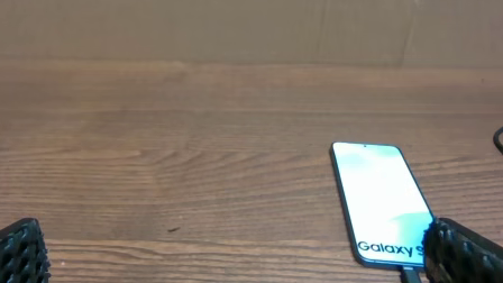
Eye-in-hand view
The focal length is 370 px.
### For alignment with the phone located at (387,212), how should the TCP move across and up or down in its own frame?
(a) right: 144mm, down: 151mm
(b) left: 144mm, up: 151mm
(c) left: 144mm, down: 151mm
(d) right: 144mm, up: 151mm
(a)

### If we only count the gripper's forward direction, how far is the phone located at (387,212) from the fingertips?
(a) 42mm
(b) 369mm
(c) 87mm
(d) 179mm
(d)

